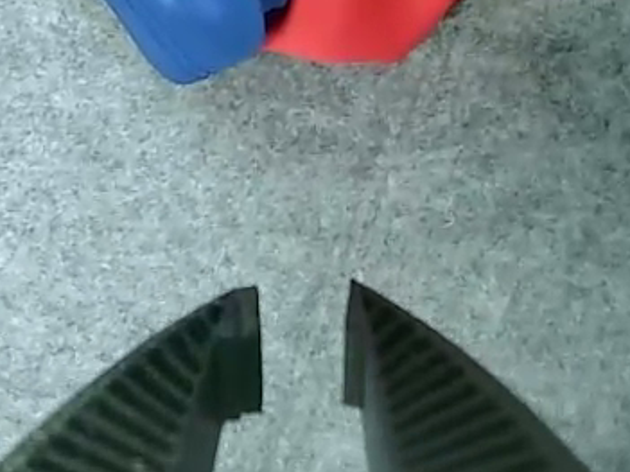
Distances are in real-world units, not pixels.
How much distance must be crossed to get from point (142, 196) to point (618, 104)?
5.64 inches

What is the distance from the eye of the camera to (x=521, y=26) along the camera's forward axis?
22.9cm

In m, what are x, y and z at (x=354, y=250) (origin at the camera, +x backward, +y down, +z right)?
(-0.244, 0.004, 0.012)

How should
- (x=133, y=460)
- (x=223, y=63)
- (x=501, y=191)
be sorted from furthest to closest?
(x=501, y=191) → (x=223, y=63) → (x=133, y=460)

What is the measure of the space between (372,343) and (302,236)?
4.92 inches

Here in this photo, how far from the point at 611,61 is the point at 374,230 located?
0.083 metres

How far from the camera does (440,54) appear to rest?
23.3 cm

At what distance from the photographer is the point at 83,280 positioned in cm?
25.6

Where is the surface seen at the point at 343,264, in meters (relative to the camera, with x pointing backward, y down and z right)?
(-0.246, 0.009, 0.009)

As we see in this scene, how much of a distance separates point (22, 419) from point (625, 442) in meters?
0.186

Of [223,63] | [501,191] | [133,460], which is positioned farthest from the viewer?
[501,191]

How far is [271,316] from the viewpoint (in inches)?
9.86

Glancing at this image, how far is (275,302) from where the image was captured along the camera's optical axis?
25.0 cm

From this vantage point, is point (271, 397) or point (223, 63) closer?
point (223, 63)

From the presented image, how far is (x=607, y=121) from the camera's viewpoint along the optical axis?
0.231m

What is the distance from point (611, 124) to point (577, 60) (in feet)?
0.068

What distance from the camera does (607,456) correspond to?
24.3 cm

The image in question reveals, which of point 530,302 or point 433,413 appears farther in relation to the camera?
point 530,302

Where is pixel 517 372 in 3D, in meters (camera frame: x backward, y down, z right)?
(-0.241, 0.040, 0.059)

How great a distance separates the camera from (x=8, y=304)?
0.260 meters

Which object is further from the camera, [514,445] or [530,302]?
[530,302]

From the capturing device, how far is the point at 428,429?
0.333 ft

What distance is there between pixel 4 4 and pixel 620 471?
23.2cm
